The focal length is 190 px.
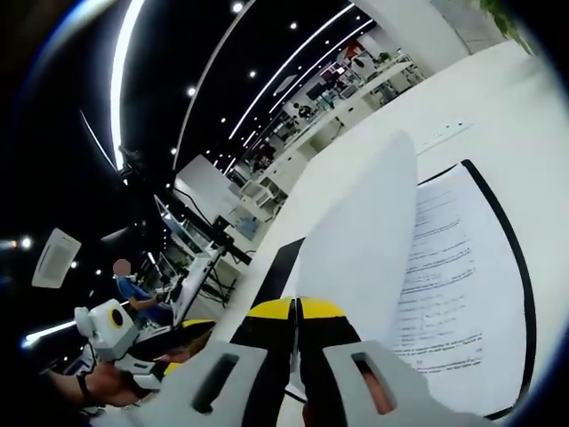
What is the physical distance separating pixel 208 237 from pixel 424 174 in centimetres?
70.7

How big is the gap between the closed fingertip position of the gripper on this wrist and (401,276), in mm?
127

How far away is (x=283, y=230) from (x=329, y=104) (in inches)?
221.51

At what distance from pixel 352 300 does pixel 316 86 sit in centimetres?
602.6

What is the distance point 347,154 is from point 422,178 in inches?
16.91

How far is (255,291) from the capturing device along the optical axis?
17.65 inches

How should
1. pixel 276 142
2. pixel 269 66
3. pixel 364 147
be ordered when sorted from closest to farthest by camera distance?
pixel 364 147 → pixel 269 66 → pixel 276 142

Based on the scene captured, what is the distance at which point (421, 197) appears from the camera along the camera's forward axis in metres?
0.221

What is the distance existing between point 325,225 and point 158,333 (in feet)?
1.247

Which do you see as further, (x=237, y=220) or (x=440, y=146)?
(x=237, y=220)

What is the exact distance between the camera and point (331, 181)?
22.62 inches

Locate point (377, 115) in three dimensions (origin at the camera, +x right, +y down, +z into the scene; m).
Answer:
(0.388, -0.463, 0.694)

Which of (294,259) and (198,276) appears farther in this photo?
(198,276)

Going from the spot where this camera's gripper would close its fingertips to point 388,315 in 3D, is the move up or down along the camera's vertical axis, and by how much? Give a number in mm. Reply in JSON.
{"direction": "down", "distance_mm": 37}

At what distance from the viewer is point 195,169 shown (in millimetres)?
4347

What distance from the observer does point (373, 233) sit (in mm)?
263

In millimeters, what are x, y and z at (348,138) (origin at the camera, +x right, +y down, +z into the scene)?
(263, -363, 779)

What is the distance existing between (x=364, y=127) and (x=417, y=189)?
60.7cm

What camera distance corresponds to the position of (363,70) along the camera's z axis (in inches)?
117.57

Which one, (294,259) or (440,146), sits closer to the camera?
(440,146)

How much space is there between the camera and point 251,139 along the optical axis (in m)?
5.416

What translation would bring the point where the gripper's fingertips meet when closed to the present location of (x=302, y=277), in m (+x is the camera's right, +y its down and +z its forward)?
(0.017, 0.050, 0.210)

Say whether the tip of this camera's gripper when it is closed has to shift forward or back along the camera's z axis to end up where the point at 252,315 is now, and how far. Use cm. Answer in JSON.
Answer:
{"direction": "back", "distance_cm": 4.3}

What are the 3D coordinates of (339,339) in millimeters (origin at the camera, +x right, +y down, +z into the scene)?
(20, 50, 64)

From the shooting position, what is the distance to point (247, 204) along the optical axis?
354.9 cm

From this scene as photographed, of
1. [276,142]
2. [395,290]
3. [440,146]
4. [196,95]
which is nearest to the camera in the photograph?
[395,290]

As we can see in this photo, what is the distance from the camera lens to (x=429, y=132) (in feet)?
0.988
